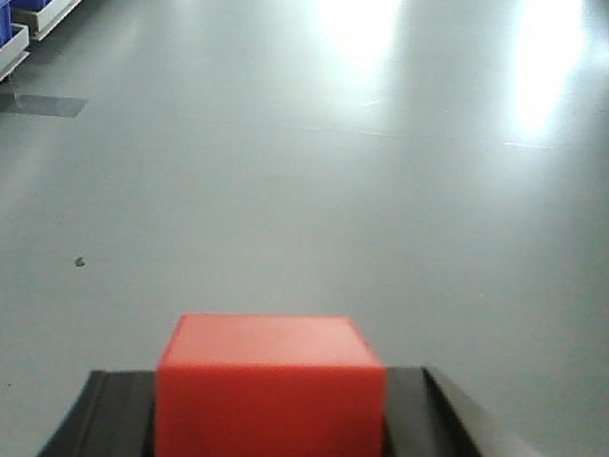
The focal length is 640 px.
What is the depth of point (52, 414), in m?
1.31
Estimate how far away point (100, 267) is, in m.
1.65
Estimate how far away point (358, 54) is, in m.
2.60
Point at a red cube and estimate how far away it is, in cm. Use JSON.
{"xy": [268, 415], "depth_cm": 9.4}
